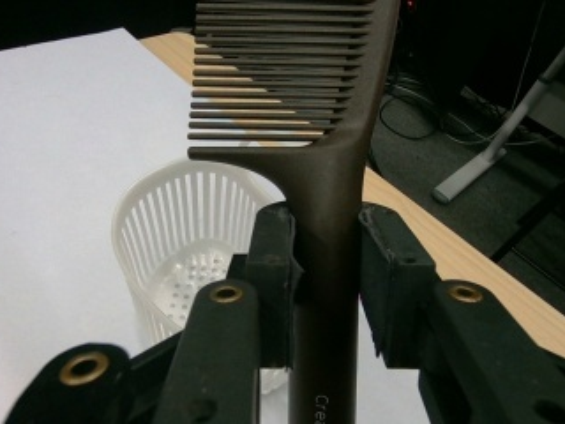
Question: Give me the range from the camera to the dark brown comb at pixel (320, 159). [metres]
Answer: 0.080

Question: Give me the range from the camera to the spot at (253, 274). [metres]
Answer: 0.071

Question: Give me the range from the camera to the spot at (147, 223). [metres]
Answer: 0.242

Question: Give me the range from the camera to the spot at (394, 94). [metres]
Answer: 1.795

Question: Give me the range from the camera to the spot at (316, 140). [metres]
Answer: 0.082

